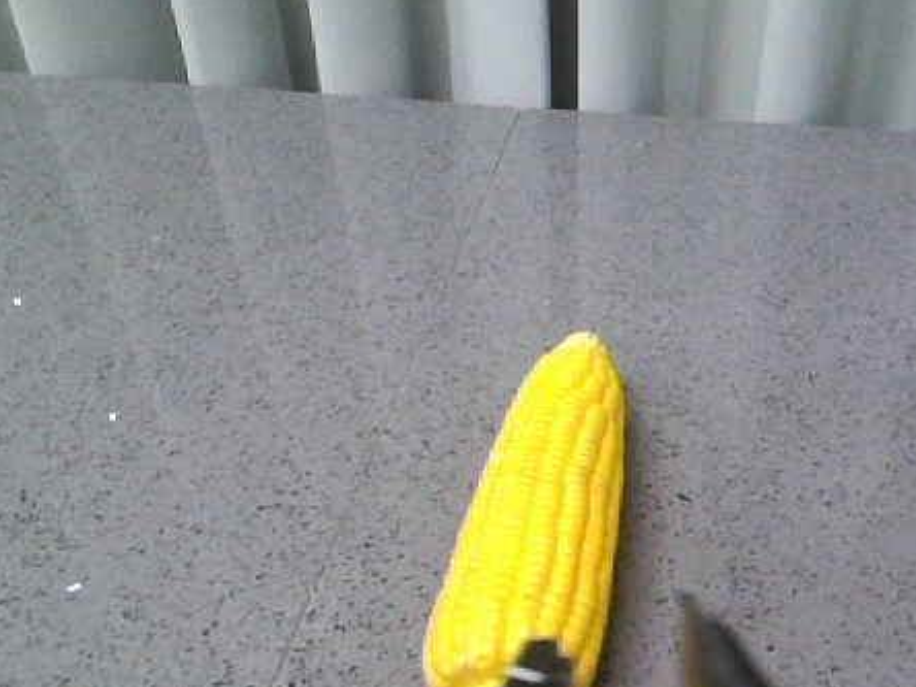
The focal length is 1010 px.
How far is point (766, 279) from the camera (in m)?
0.509
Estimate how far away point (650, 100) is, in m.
0.686
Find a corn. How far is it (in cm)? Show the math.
Location: (529, 572)
Edge pixels: (466, 514), (613, 548)
Apparent size = √((613 − 466)² + (548 − 514)²) = 151 px
True size ≈ 4.7 cm
Distance = focal length × true size / apparent size = 1010 × 4.7 / 151 = 31.4 cm
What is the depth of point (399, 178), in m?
0.585
